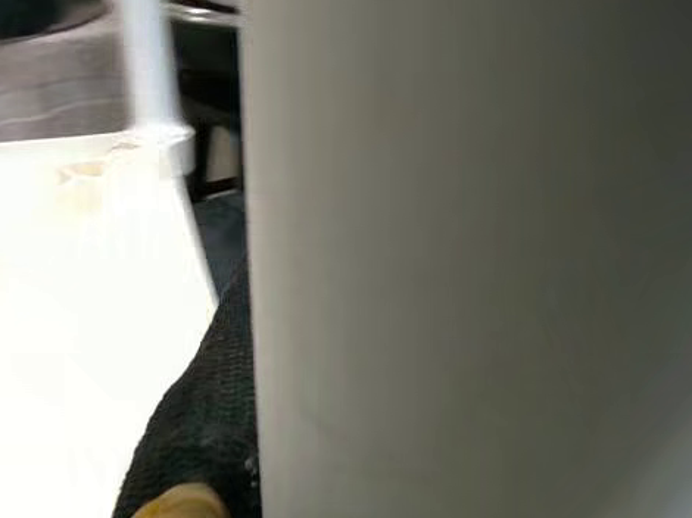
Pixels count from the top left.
I need to know: is the white plastic leg located at (524, 236) over 7 cm from the camera? (yes/no)
Answer: No.
How far away does the surface at (379, 161) sit from the point where this was shot? (Unit: cm) Roughly is fine. Tell me briefly.
Answer: Around 5 cm.
What's the depth of the surface at (520, 504) in this frame? (Unit: cm) Roughly is fine. Tell me briefly.
Answer: Close to 6 cm.
Report the depth value at the surface at (594, 430). (Unit: cm) Roughly is fine. Tell me briefly.
Answer: Roughly 6 cm from the viewpoint.
I'd like the distance from the camera to the surface at (389, 517). (Unit: cm) Roughly is fine. Tell me briefly.
Answer: Maybe 7 cm.
Could you estimate how far the surface at (368, 378) is from the camera? (Unit: cm) Roughly is fine. Answer in a sentence.
Answer: It's about 6 cm away.
